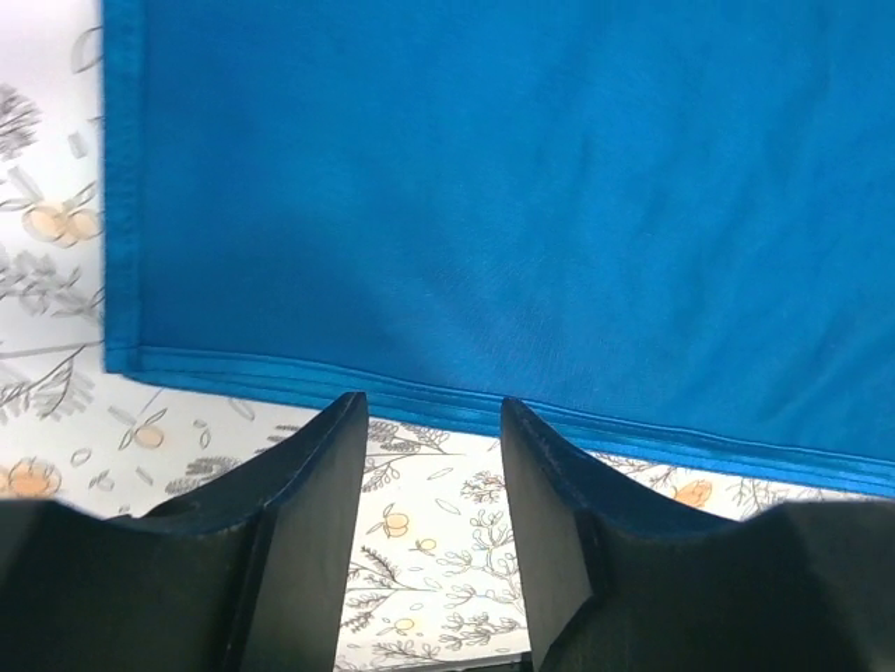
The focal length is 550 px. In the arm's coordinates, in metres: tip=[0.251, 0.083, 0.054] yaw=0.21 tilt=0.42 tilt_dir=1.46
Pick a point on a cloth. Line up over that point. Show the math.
Cloth: pixel (604, 213)
Spot straight below the gripper: (417, 342)
Error right in the image ≈ 0.059 m
Error up in the image ≈ 0.042 m
Image right, in the arm's axes = (cos(yaw), sin(yaw)) = (cos(0.21), sin(0.21)) = (0.978, 0.208)
Image up, in the arm's axes = (-sin(yaw), cos(yaw)) = (-0.208, 0.978)
Move = error right × image right + error up × image up = 0.059 × (0.978, 0.208) + 0.042 × (-0.208, 0.978) = (0.049, 0.053) m
New position = tip + move = (0.251, 0.083) + (0.049, 0.053) = (0.300, 0.136) m
Length of the move = √(0.049² + 0.053²) = 0.072 m
Lined up before moving (within 0.02 m)? 0.072 ≥ 0.02, so no
